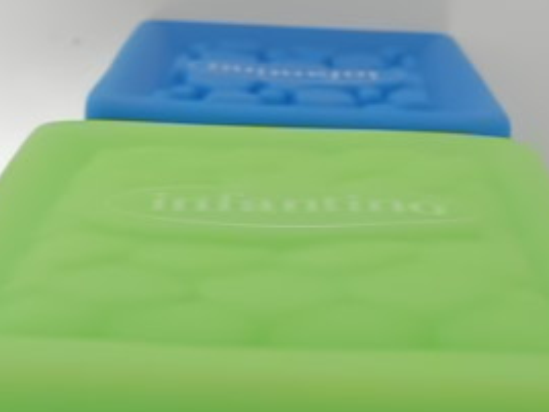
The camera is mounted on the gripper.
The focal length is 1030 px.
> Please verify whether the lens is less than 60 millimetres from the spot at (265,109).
nope
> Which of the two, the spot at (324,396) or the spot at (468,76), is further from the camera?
the spot at (468,76)
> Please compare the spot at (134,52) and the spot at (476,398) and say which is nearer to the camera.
the spot at (476,398)
